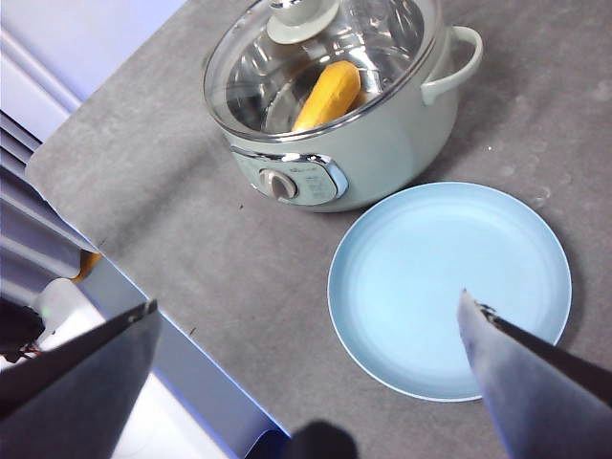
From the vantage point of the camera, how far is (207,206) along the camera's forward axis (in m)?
0.55

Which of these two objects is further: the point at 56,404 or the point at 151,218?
the point at 151,218

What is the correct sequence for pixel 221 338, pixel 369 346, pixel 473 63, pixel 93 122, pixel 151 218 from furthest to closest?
pixel 93 122, pixel 151 218, pixel 221 338, pixel 369 346, pixel 473 63

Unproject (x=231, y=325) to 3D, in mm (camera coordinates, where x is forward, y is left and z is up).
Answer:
(450, 85, -102)

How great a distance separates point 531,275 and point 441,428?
0.15 meters

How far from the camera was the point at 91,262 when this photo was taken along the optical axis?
1.65 meters

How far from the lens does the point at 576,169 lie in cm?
40.5

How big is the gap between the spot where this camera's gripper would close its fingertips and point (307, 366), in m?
0.28

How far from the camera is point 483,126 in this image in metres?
0.47

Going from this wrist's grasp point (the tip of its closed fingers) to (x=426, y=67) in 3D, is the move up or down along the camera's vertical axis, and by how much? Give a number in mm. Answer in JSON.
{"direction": "up", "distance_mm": 159}

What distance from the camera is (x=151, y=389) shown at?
457mm

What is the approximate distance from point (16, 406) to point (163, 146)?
0.62m

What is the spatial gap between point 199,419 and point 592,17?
60.8 cm

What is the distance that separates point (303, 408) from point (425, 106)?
0.29m

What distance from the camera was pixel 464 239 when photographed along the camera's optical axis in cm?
40.2

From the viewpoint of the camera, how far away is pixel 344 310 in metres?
0.40

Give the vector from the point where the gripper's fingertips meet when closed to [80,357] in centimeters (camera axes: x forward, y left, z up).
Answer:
(-4.3, 4.9, -0.1)

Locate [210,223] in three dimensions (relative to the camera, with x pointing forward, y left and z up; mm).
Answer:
(537, 128, 6)

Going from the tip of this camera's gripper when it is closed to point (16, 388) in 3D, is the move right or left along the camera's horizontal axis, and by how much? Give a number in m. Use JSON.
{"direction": "left", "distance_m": 0.054}

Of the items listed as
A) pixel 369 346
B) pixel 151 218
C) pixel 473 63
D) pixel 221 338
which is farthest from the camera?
pixel 151 218

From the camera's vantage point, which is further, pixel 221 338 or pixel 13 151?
pixel 13 151

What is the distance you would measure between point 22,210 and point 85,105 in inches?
34.05

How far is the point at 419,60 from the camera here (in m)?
0.35

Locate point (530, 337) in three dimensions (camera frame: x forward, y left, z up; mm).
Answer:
(107, -54, -27)

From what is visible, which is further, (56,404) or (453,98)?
(453,98)

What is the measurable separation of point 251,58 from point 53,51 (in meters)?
0.99

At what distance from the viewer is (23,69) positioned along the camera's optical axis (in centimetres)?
118.2
